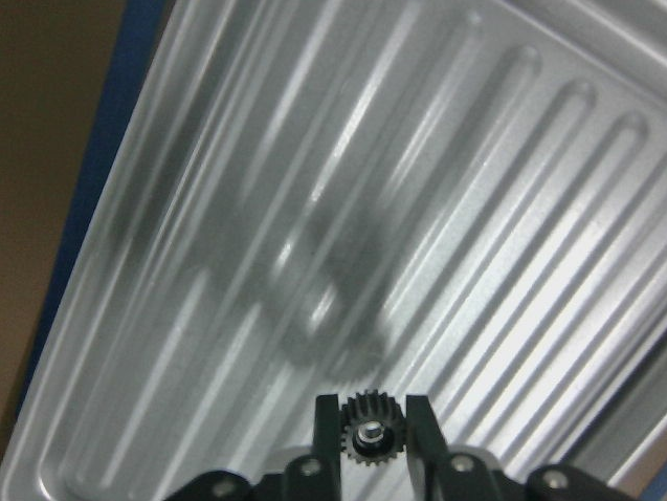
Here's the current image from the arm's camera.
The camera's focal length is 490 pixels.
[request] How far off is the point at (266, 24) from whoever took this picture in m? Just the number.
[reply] 0.137
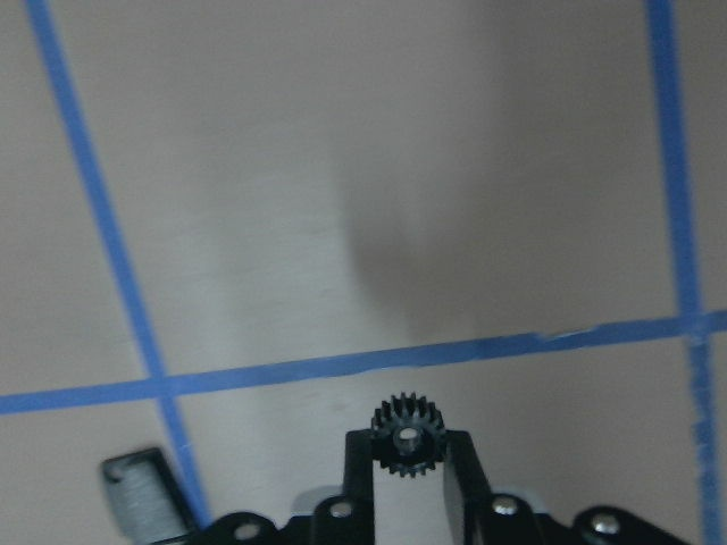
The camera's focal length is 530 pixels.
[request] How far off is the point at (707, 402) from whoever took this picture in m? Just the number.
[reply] 0.231
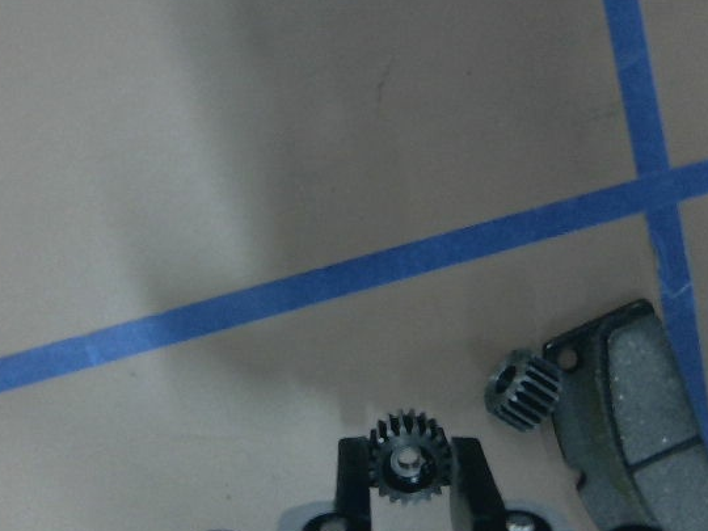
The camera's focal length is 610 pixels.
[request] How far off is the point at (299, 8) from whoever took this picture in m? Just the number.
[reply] 0.161
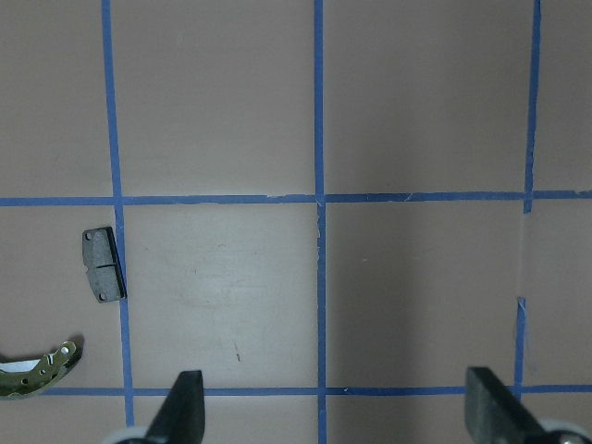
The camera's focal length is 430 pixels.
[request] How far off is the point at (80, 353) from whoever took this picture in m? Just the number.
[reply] 0.527
